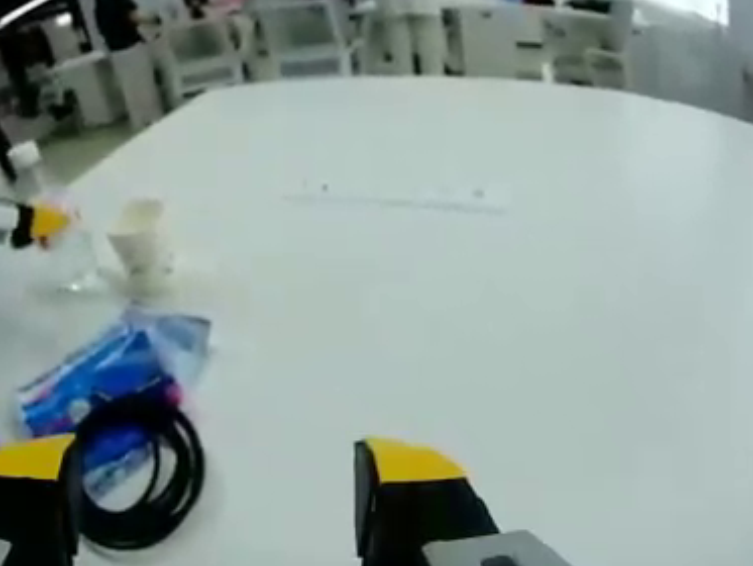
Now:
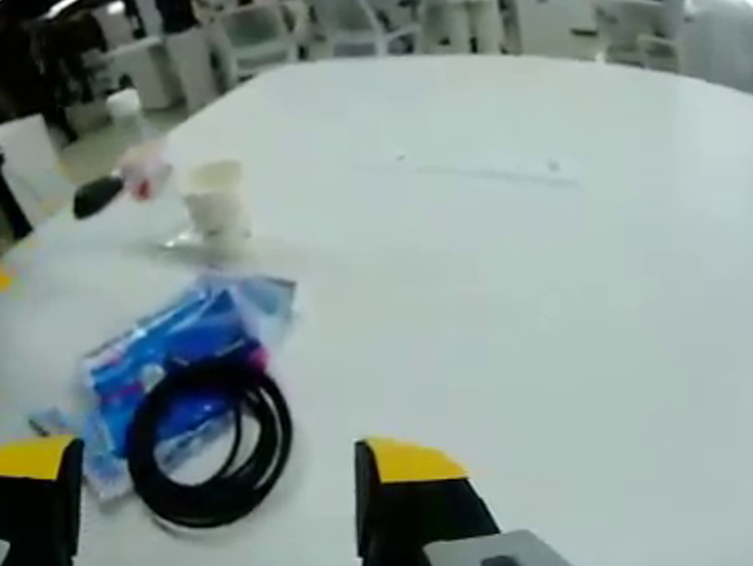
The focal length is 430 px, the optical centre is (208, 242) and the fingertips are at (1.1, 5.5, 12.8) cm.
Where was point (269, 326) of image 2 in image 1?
[185, 363]
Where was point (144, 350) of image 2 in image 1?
[71, 386]
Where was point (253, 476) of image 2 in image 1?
[170, 502]
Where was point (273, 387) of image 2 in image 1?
[186, 421]
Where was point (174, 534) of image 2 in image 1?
[104, 555]
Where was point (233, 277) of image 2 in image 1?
[153, 315]
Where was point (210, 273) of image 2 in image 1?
[133, 310]
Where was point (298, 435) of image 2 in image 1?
[210, 466]
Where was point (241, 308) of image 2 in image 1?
[157, 347]
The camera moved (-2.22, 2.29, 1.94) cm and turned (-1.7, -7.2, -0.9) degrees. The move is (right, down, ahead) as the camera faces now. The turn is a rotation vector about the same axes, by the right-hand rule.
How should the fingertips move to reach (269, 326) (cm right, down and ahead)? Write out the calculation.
Match in image 1: (185, 363)
Lens distortion: small
Without the rotation = (185, 363) rotated by (1.7, 7.2, 0.9) degrees = (237, 349)
Shift in x = 237 − 269 = -32 px
Pixels from centre = 237 − 208 = 29 px
Depth = (focal length × move right − pixels from centre × move ahead) ÷ shift = (430 × (-2.22) − 29 × 1.94) ÷ (-32) = (-954.6 − 56.26) ÷ (-32) = -1010.86 ÷ (-32) = 31.6 cm
Right of the camera ≈ 4.6 cm
Down from the camera ≈ 6.3 cm
Offset = (right, down, depth) − fingertips = (4.6, 6.3, 31.6) − (1.1, 5.5, 12.8) = (3.5, 0.8, 18.8) cm
Between the fingers? no
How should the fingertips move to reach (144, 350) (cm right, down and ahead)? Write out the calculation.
Match in image 1: (71, 386)
Lens distortion: too large to triangulate
Depth by eye ≈ 31.2 cm
Right of the camera ≈ -4.8 cm
Down from the camera ≈ 8.1 cm
Offset = (right, down, depth) − fingertips = (-4.8, 8.1, 31.2) − (1.1, 5.5, 12.8) = (-5.9, 2.6, 18.4) cm
Between the fingers? no
